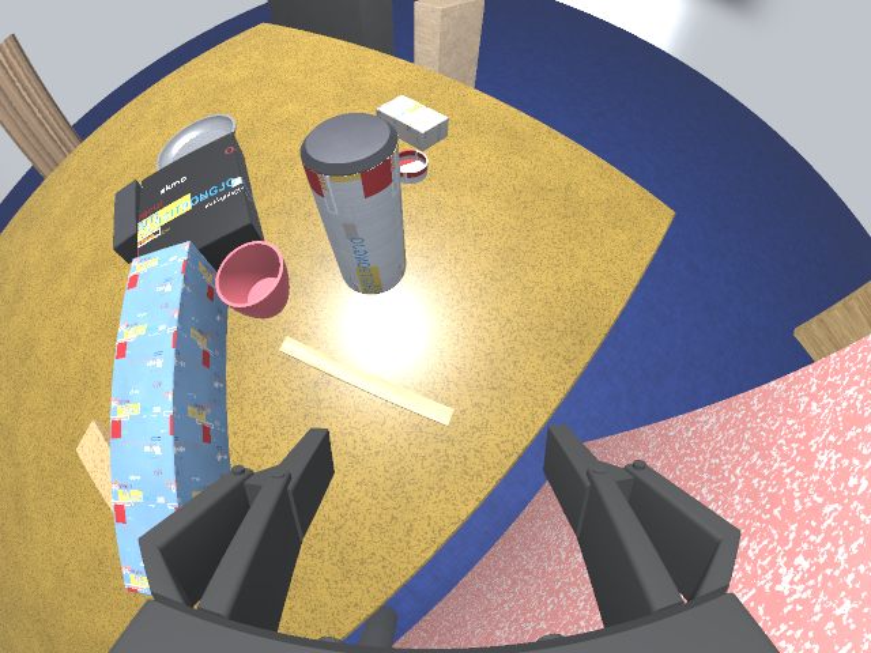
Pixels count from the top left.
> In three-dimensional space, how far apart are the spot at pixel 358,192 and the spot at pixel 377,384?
133 millimeters
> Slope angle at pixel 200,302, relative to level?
90°
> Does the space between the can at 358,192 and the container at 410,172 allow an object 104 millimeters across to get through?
No
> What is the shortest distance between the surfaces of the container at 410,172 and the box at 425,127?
16 millimeters
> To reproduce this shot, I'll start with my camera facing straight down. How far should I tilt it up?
23°
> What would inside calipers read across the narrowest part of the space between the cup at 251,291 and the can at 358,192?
37 millimeters
